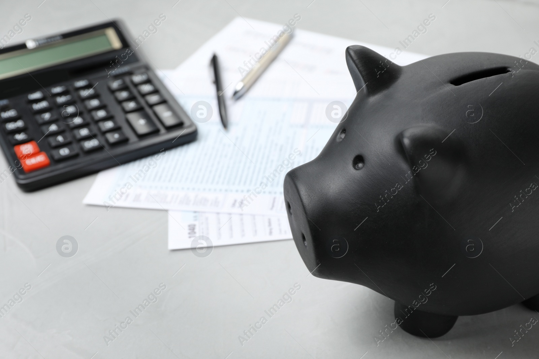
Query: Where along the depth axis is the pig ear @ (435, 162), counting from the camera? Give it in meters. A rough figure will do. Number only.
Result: 0.33
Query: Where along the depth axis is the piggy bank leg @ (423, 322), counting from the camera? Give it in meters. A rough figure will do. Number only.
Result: 0.40
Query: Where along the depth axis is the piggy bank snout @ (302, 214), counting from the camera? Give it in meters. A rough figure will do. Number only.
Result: 0.37
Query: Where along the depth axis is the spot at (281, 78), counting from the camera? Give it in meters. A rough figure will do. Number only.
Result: 0.63
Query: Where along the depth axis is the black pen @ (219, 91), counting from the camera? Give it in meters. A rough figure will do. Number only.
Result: 0.60
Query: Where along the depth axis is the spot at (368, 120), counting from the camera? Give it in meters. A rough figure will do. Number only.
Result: 0.36
